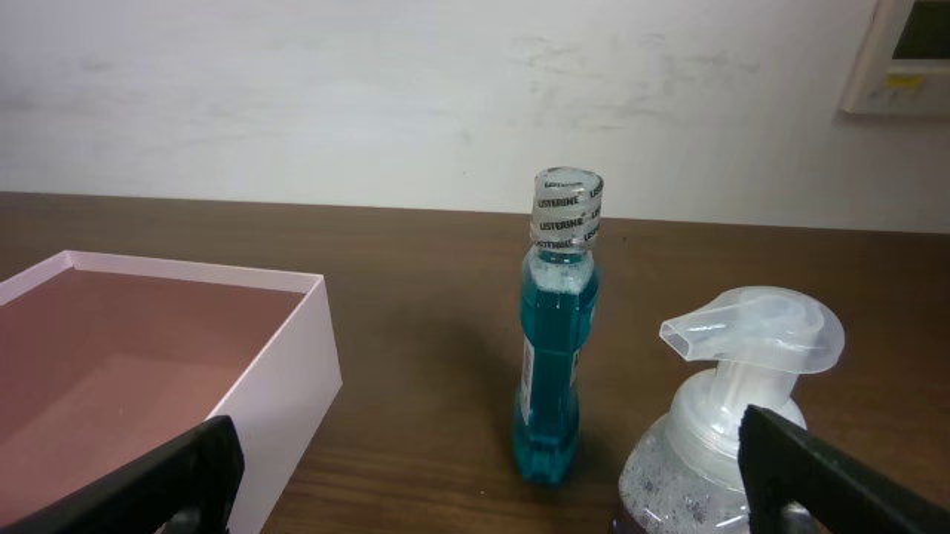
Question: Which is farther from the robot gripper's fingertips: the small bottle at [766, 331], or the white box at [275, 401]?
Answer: the white box

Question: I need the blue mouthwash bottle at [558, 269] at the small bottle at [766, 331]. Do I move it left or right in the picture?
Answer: right

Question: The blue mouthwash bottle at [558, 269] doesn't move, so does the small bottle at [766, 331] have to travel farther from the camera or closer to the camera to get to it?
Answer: farther

